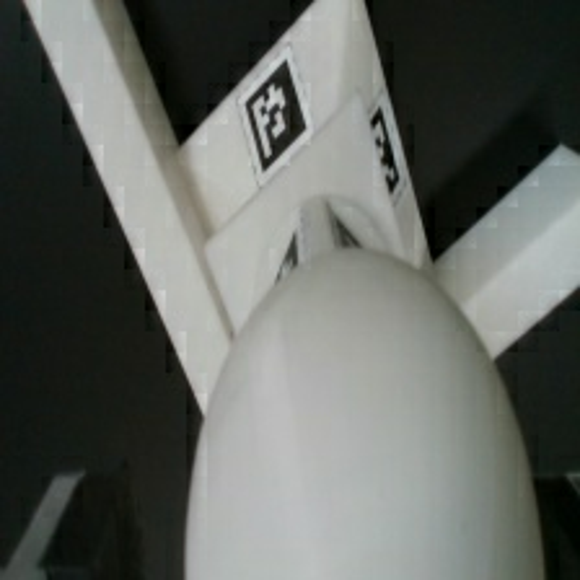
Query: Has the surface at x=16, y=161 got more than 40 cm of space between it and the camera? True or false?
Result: False.
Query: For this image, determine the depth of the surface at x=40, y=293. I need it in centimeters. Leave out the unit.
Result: 19.4
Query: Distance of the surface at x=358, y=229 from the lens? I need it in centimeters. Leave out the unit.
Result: 12.2
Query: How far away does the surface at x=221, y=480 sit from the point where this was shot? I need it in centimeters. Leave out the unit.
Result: 6.3
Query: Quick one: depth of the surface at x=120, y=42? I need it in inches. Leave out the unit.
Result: 6.1
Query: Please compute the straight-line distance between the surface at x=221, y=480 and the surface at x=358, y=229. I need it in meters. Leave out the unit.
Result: 0.072
